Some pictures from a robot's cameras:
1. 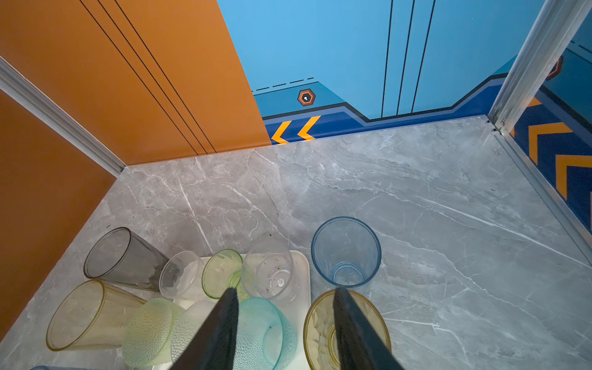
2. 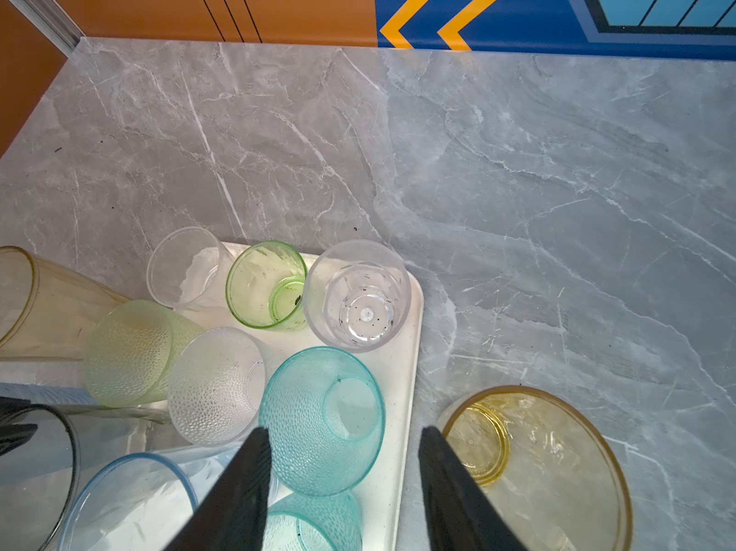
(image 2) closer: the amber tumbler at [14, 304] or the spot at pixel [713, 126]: the amber tumbler at [14, 304]
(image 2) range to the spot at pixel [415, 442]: 28.5 cm
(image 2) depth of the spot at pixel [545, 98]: 38.3 cm
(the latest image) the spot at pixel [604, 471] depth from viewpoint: 15.2 cm
